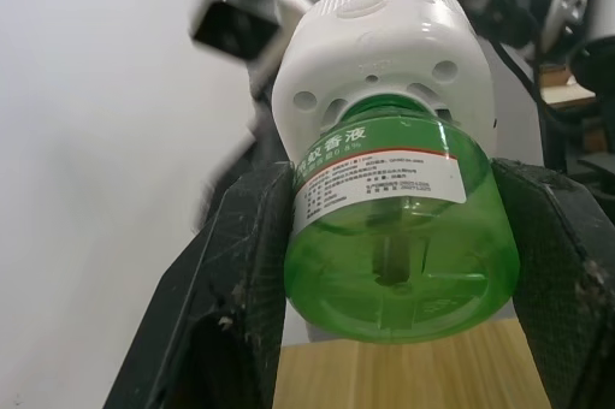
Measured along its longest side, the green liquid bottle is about 1.9 inches.
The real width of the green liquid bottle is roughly 1.3 inches.
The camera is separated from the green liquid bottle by 3.1 inches.
